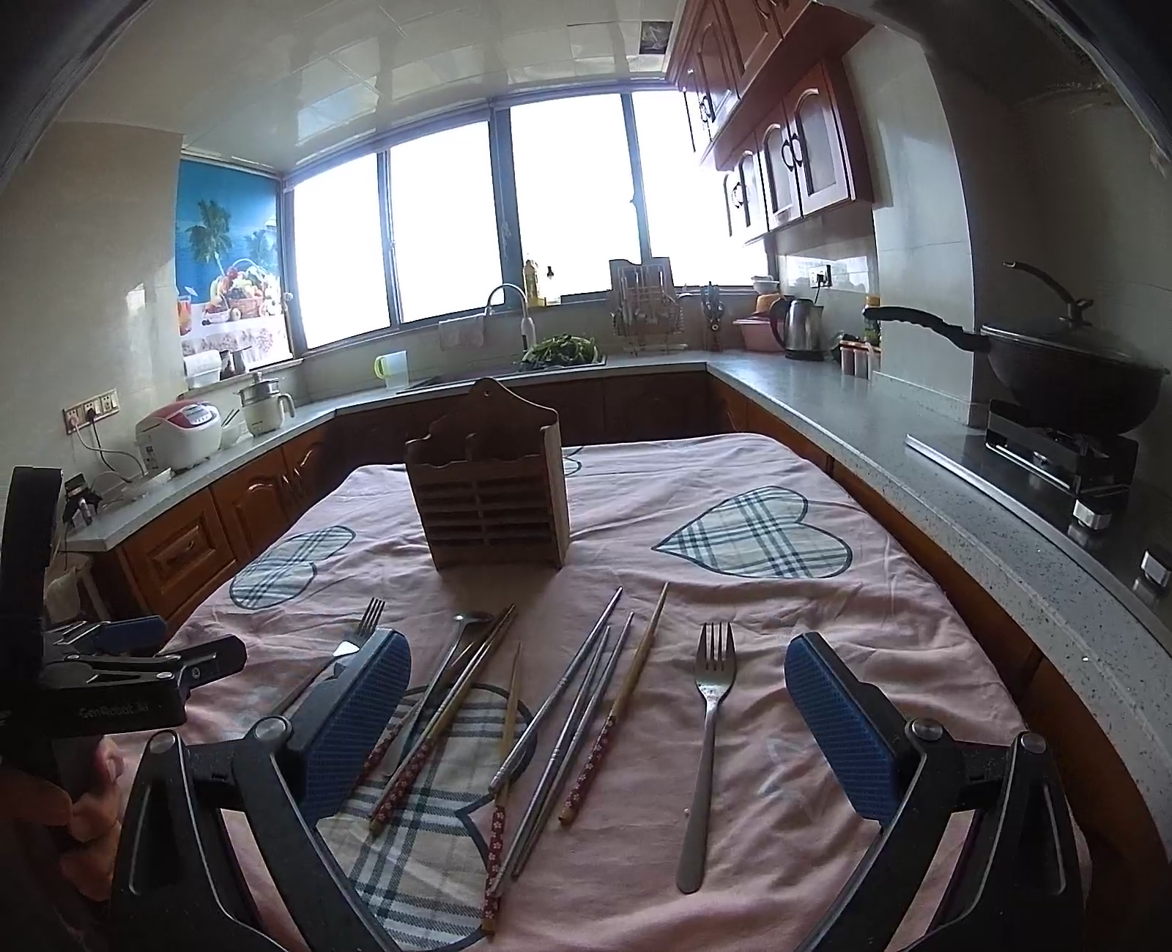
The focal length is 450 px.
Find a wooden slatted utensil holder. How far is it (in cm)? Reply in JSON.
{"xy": [486, 474], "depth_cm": 41.0}
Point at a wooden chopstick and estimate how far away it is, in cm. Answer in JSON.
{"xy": [592, 764], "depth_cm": 22.5}
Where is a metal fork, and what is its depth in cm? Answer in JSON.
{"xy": [714, 652], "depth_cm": 29.6}
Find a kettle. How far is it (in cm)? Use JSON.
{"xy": [799, 332], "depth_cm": 138.6}
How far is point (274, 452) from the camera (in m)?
1.193
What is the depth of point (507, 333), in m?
1.916
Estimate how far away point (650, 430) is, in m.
1.536
